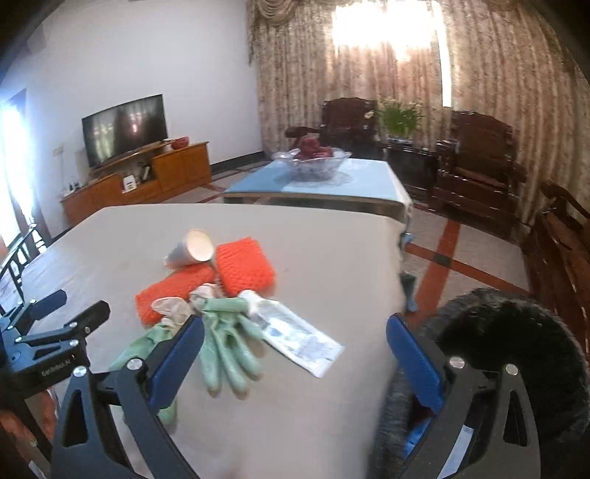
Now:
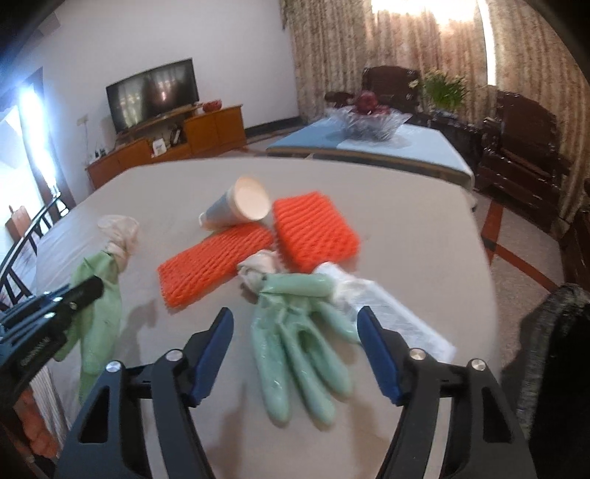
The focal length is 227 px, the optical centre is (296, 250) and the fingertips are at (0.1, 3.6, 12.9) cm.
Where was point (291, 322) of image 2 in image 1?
[220, 328]
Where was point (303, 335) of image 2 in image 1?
[229, 337]
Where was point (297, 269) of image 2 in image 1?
[228, 295]
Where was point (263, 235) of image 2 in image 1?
[208, 272]
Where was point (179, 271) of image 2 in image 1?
[150, 299]
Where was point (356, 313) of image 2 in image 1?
[266, 323]
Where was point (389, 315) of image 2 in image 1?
[289, 324]
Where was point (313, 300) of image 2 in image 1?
[236, 314]
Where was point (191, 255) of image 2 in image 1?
[158, 287]
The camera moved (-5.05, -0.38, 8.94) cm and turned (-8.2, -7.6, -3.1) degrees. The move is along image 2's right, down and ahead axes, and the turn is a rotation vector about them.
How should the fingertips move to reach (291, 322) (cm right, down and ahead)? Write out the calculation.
Match in image 1: (220, 328)
Lens distortion: too large to triangulate
Depth ≈ 15.3 cm
Right of the camera ≈ -0.3 cm
Down from the camera ≈ 5.0 cm
Offset = (right, down, depth) − fingertips = (-0.3, 5.0, 15.3) − (0.1, 3.6, 12.9) = (-0.4, 1.4, 2.4) cm
If I closed now, would that point be between the fingertips? no
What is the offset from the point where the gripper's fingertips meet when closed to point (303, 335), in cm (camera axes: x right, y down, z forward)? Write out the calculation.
Match in image 1: (229, 337)
Lens distortion: too large to triangulate
Depth ≈ 14.9 cm
Right of the camera ≈ 0.5 cm
Down from the camera ≈ 5.8 cm
Offset = (right, down, depth) − fingertips = (0.5, 5.8, 14.9) − (0.1, 3.6, 12.9) = (0.4, 2.2, 2.0) cm
If I closed now, would that point be between the fingertips? no
